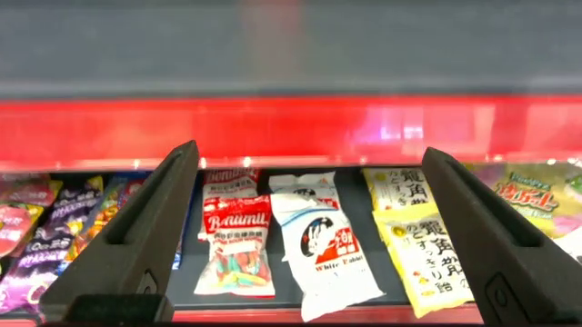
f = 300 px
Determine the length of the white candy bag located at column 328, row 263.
Somewhere around 18.9 centimeters.
